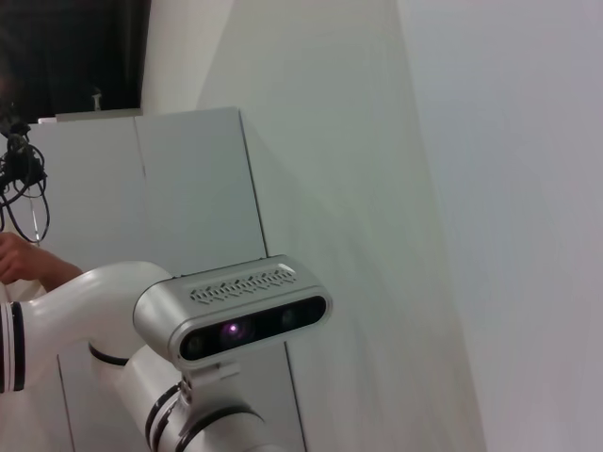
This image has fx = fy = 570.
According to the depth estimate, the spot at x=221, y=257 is 1.73 m from the camera.
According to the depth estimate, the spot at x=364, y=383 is 1.35 m from the camera.
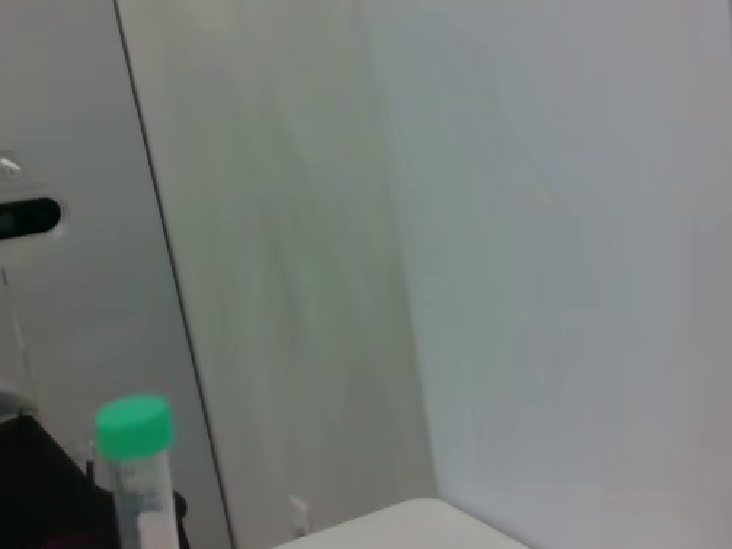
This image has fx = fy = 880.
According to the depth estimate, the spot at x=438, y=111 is 0.70 m from the camera.
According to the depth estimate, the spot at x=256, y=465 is 1.66 m from the camera.
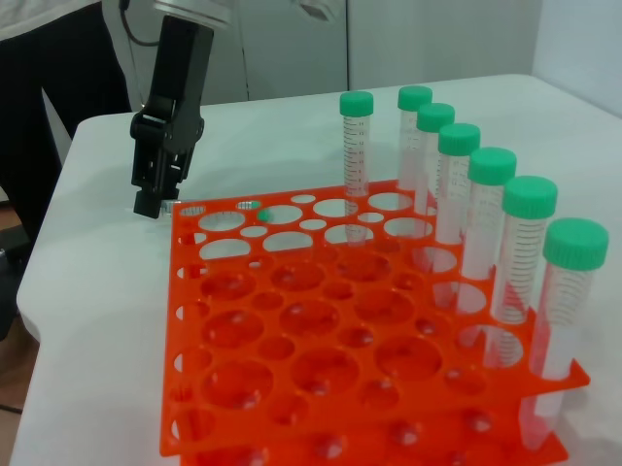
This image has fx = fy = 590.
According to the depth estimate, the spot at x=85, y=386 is 0.32 m from the camera.
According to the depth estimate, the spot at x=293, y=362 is 0.25 m from the camera.
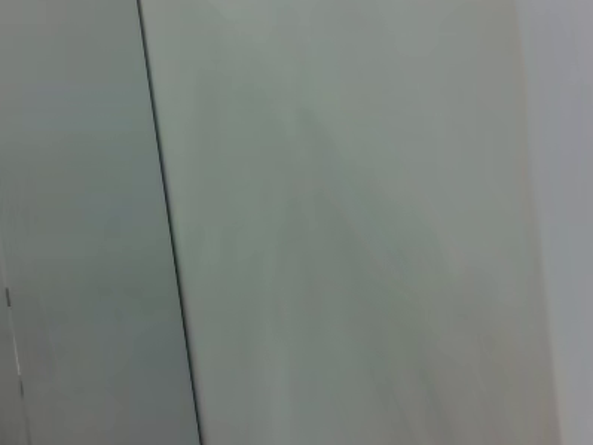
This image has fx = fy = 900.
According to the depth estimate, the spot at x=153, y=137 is 1.69 m from the camera.
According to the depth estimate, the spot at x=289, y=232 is 1.34 m from the camera.
